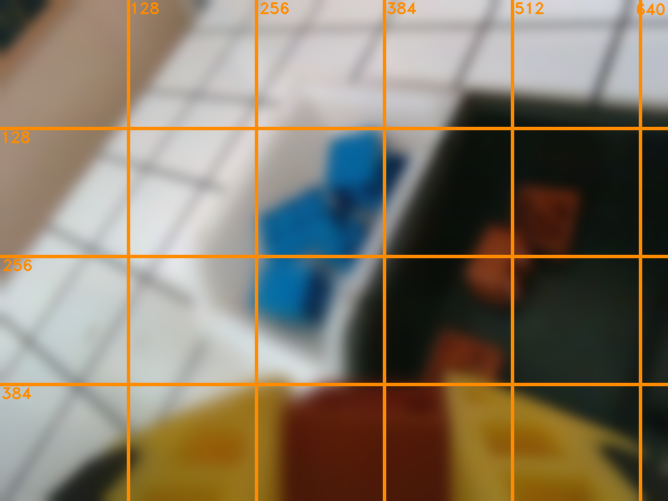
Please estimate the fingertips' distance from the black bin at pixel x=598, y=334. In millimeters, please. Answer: 178 millimeters.
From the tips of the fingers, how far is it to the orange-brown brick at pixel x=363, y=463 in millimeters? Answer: 22 millimeters.
